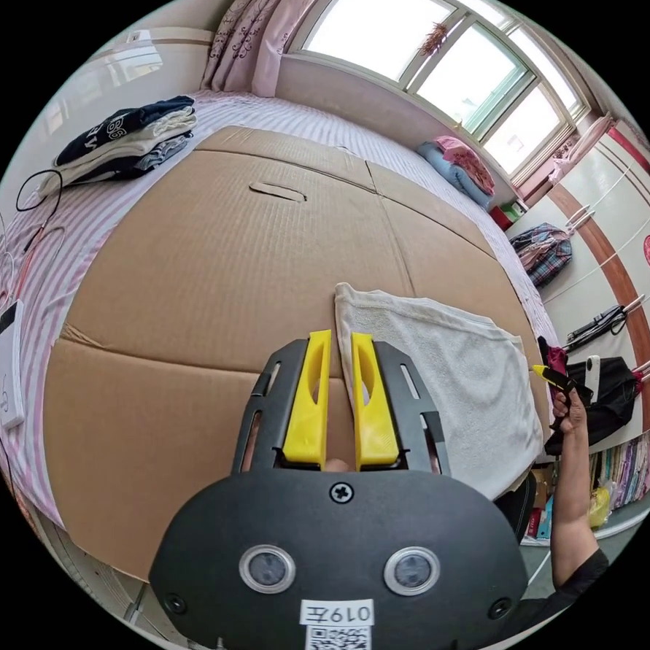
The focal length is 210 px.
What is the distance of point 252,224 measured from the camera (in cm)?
39.5

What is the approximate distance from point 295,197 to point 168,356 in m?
0.477

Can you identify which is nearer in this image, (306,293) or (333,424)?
(333,424)

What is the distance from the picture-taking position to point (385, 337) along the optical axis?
0.355 m

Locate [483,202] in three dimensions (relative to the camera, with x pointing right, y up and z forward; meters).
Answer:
(1.833, 1.480, 1.723)

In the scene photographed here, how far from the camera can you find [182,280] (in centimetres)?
29.0

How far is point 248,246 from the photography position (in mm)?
366

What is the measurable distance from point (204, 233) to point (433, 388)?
1.749 feet

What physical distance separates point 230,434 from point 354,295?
306mm

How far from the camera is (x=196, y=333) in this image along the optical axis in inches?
10.48

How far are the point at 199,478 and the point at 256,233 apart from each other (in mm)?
427

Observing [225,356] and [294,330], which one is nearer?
[225,356]

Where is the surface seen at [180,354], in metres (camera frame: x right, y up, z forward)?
(-0.202, -0.039, 0.245)

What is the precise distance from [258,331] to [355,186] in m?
0.653

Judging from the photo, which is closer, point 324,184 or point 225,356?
point 225,356

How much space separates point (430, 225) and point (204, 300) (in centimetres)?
84.7

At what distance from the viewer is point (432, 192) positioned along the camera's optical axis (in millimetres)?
1076

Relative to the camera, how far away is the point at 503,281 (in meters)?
0.846

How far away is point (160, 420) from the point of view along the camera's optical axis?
19.8 centimetres

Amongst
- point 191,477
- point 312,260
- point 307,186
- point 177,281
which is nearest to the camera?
point 191,477

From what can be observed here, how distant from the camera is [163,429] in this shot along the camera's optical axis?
0.640 ft

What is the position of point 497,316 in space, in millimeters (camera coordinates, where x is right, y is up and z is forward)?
(668, 40, 628)

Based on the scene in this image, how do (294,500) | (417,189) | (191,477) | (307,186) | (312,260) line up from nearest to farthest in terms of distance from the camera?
1. (294,500)
2. (191,477)
3. (312,260)
4. (307,186)
5. (417,189)
